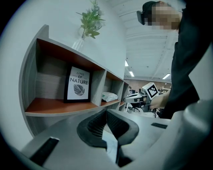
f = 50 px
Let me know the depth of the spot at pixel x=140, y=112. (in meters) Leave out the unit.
2.474
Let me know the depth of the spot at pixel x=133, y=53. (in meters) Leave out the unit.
2.089
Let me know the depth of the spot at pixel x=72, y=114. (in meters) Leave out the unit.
0.150
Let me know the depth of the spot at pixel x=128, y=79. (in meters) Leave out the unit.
5.303
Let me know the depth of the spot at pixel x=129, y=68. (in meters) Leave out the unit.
3.682
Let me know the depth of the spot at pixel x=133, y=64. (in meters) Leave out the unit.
3.065
